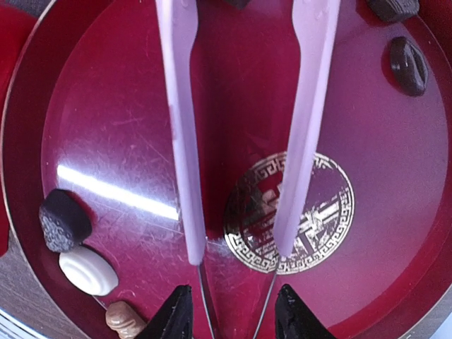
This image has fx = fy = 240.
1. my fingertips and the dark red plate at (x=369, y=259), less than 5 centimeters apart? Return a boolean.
false
